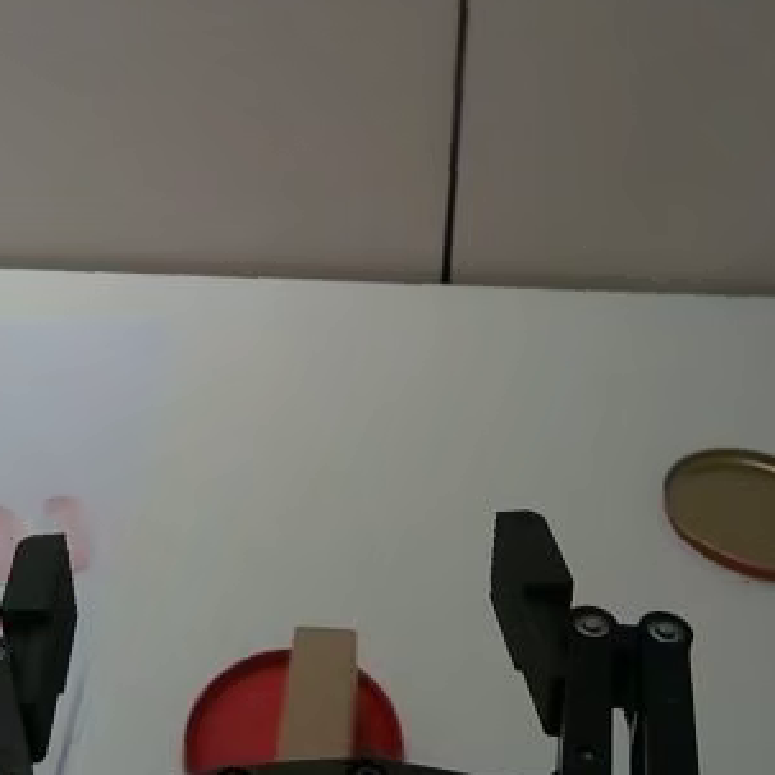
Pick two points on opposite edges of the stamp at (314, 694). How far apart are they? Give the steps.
True size: about 1.9 cm
Opposite edges: (286, 692), (353, 697)
Size in pixels = sqrt((353 - 286)^2 + (697 - 692)^2) = 67 px
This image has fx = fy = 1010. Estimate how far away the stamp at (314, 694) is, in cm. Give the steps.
Distance from the camera = focal length * true size / size in pixels = 1010 * 1.9 / 67 = 28.6 cm
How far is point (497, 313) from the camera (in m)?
0.51
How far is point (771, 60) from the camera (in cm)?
45.4
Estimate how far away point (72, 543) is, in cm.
39.1
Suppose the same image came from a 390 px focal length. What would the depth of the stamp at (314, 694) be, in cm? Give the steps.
Distance from the camera = focal length * true size / size in pixels = 390 * 1.9 / 67 = 11.1 cm
